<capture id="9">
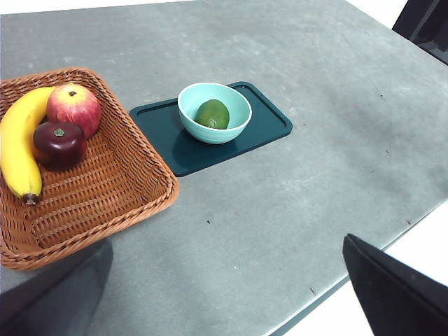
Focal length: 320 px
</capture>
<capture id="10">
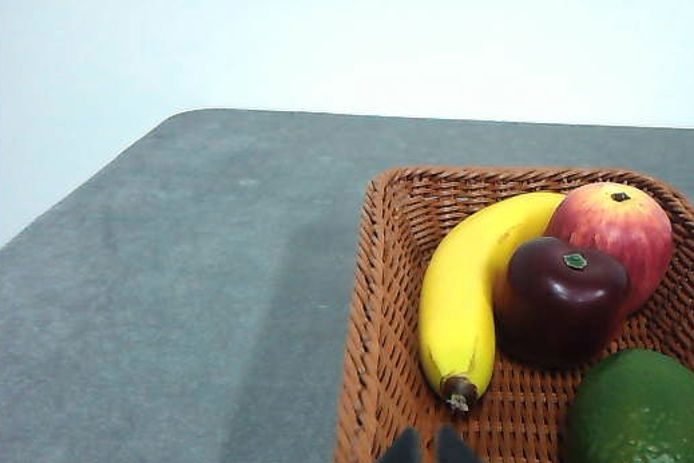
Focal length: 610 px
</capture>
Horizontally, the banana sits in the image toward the right.
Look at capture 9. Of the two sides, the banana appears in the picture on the left.
